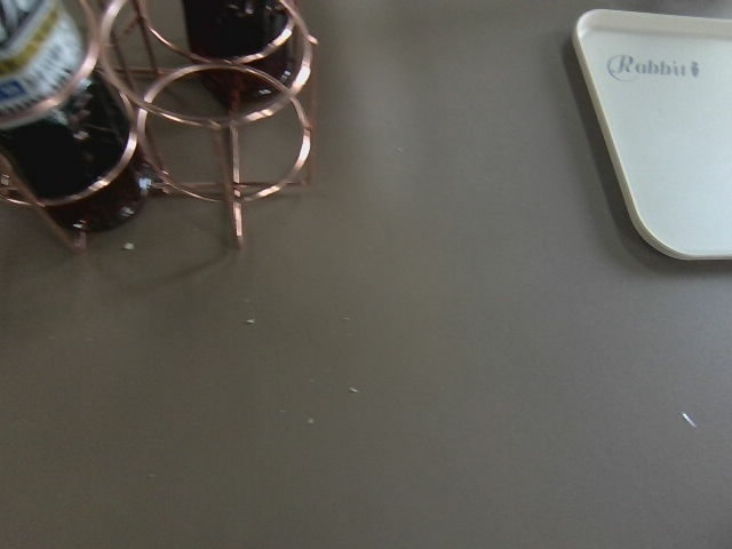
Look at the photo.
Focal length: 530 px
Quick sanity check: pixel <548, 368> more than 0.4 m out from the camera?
no
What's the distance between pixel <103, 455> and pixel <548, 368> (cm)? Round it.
25
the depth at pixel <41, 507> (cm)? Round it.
25
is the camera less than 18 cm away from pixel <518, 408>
no
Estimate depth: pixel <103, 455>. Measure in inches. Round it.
10
